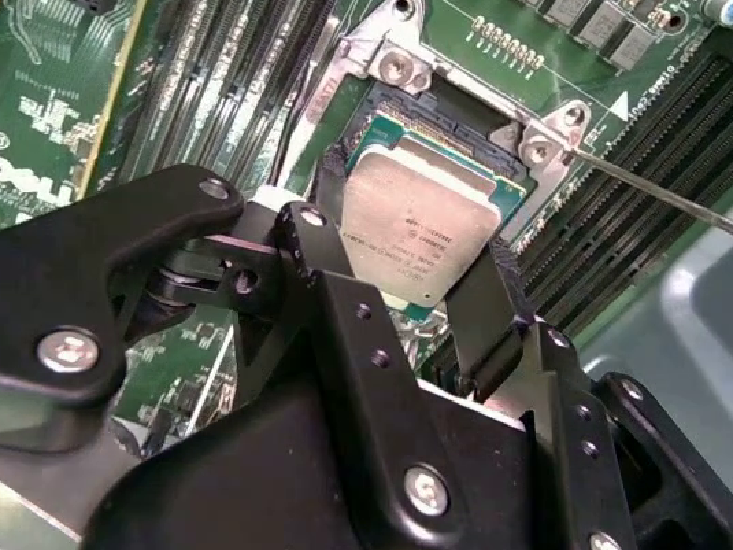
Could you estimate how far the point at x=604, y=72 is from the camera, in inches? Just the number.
5.6

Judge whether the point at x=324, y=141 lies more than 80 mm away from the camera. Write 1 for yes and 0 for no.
1

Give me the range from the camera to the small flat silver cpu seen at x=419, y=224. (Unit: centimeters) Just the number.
14.4

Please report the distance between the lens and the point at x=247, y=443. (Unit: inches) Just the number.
2.6

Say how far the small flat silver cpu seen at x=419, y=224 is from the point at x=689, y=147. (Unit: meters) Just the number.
0.081

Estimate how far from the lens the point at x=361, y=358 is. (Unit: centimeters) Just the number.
7.7

